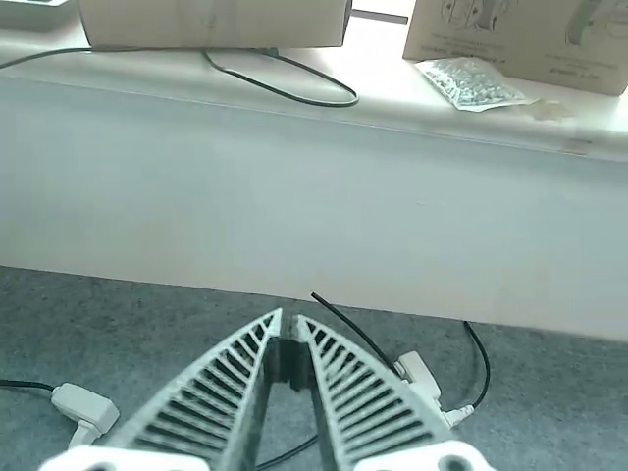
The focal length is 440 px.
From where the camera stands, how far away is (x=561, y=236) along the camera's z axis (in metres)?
0.422

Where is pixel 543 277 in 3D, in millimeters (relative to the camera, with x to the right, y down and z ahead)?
(225, 42, 460)

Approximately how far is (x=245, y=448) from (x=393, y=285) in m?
0.408

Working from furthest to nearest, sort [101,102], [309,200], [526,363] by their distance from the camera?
[526,363], [309,200], [101,102]

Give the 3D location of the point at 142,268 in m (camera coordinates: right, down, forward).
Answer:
(-0.202, 0.035, 0.491)

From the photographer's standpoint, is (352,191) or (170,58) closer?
(170,58)

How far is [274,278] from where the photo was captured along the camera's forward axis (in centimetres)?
48.8

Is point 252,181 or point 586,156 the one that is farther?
point 252,181

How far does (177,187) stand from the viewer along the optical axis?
16.13 inches

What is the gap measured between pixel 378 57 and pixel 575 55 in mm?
152

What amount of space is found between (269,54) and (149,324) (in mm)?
302

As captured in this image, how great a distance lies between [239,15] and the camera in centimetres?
30.7

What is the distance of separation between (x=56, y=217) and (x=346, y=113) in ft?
1.049

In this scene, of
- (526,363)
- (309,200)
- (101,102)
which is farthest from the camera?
(526,363)

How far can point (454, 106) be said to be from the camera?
306mm

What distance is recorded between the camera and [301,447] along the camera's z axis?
39.0cm

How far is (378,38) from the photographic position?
1.281ft

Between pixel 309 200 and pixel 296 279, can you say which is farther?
pixel 296 279

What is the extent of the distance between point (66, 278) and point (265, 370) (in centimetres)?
47.8

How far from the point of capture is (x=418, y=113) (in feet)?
1.036

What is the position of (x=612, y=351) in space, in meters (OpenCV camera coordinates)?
(0.326, 0.131, 0.504)

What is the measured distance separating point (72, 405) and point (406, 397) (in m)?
0.377

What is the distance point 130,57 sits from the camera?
31.0cm
